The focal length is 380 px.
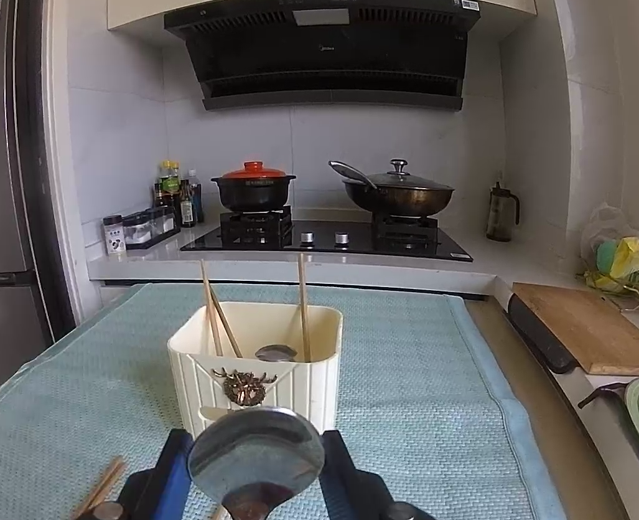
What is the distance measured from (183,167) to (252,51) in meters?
0.544

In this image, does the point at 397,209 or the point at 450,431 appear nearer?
the point at 450,431

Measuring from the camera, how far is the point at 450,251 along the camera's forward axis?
38.01 inches

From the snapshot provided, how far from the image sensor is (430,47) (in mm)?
1050

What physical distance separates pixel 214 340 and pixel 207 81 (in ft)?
3.571

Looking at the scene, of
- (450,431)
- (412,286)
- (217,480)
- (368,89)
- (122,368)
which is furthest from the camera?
(368,89)

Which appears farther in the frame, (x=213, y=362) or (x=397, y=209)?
(x=397, y=209)

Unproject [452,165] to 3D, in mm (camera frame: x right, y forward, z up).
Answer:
(485, 1311, 356)

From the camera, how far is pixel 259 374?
1.037 ft

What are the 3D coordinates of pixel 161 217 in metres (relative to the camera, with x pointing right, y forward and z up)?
(-0.495, 1.147, 0.151)

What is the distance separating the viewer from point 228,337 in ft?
1.362

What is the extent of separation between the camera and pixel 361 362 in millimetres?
554

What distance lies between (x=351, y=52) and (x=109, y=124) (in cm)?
77.3

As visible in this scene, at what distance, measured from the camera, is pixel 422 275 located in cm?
82.8

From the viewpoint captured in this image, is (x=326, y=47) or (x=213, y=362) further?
(x=326, y=47)

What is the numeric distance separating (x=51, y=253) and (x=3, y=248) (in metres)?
0.232

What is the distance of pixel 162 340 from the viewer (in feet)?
1.984

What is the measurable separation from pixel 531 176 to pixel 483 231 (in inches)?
13.26

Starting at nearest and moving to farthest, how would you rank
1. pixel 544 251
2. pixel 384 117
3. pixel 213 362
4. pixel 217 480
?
pixel 217 480, pixel 213 362, pixel 544 251, pixel 384 117

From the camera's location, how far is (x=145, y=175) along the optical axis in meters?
1.229

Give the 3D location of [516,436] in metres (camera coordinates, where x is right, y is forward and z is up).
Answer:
(0.249, 0.384, -0.194)

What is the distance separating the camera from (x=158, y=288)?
85.7 cm

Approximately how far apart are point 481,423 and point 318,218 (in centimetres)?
107.5
